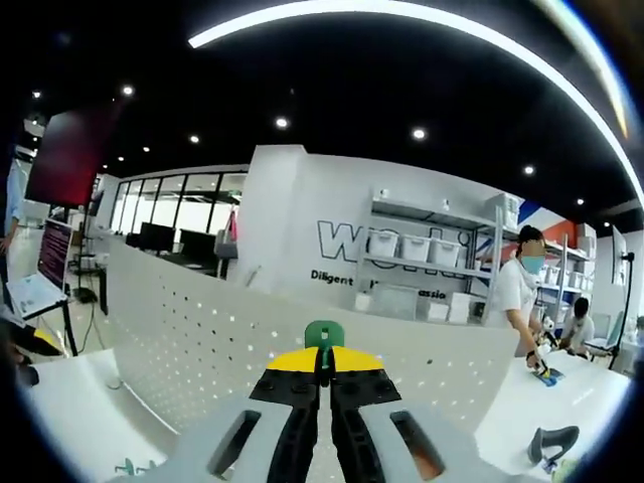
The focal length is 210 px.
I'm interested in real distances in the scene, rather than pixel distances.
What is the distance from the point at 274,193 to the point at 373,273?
1.59m

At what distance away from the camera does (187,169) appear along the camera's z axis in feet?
12.11

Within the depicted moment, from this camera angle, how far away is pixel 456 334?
0.544ft

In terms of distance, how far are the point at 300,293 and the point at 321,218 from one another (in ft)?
3.26

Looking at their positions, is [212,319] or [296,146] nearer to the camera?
[212,319]

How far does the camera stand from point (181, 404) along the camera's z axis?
22.0cm

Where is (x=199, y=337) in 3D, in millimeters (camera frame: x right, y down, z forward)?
(-156, 110, 214)

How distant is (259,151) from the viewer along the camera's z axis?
269.5 centimetres

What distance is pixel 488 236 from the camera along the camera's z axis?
2.29 m

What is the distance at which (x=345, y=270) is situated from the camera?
8.588 feet

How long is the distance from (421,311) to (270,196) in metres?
2.28

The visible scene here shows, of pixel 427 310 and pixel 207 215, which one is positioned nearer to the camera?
pixel 427 310

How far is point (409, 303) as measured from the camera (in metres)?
2.03

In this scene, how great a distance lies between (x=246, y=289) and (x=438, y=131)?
287.6 centimetres

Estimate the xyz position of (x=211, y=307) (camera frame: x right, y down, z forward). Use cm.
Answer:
(-13.0, 6.7, 21.3)

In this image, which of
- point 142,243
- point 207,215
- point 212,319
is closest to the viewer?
point 212,319

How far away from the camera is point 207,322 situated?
21.3cm
